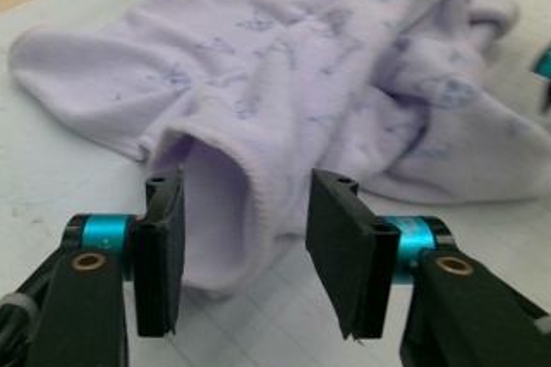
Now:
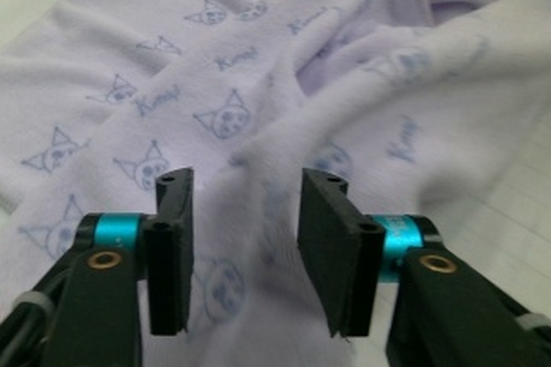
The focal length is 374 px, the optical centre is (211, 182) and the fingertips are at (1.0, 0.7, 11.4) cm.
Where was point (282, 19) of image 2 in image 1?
[324, 29]
